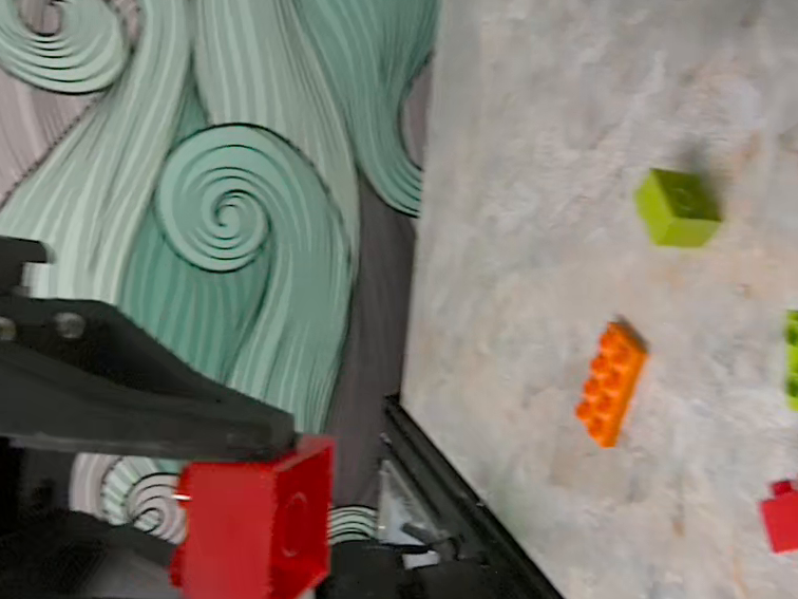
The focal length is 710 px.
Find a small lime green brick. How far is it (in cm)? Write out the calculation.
Position in the image: (678, 209)
Endpoints: (638, 208), (717, 208)
Span in the image = 717 − 638 = 79 px
True span ≈ 3.8 cm
Depth = focal length × true span / span in the image = 710 × 3.8 / 79 = 34.2 cm
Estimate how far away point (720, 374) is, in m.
0.338
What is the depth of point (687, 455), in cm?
35.8
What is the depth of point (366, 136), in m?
0.764
